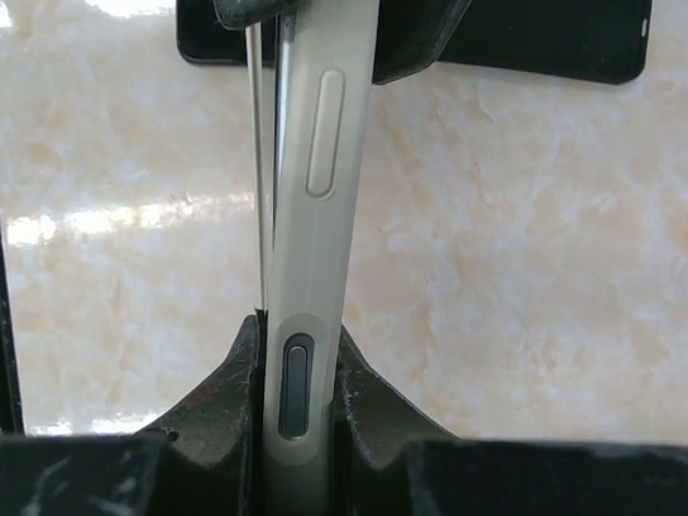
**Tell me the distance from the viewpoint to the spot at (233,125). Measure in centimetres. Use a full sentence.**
The distance between the lens and the spot at (233,125) is 34.0 centimetres.

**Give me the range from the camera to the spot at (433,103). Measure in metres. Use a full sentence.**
Measured from the camera, the spot at (433,103) is 0.355 metres away.

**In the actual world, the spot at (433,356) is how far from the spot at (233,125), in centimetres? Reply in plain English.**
Straight-line distance, the spot at (433,356) to the spot at (233,125): 19.6 centimetres.

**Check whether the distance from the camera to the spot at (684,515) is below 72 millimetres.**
Yep.

